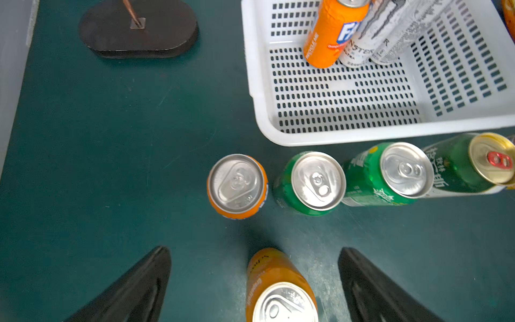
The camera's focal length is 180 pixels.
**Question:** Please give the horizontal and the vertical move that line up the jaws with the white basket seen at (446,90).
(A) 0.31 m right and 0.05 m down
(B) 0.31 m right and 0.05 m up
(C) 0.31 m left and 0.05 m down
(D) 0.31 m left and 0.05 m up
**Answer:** B

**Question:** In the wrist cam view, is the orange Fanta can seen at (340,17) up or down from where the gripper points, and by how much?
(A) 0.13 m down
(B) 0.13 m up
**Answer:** B

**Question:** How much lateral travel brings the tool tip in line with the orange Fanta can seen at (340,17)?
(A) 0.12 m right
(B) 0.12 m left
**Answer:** A

